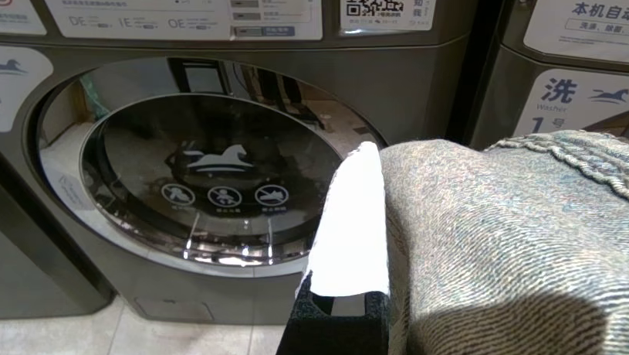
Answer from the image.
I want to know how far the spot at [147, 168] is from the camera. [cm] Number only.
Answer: 78.4
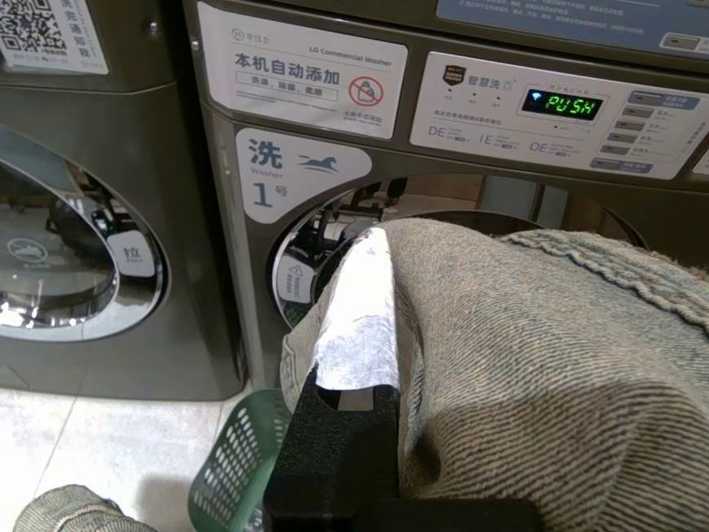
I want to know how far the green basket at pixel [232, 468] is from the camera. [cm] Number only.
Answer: 97.1
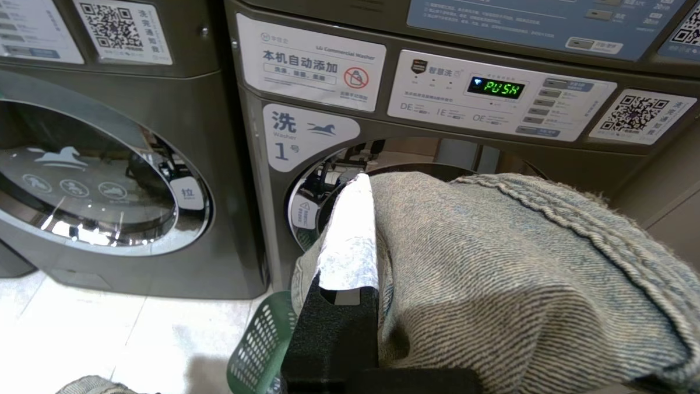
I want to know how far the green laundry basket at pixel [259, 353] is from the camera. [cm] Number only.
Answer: 100.4
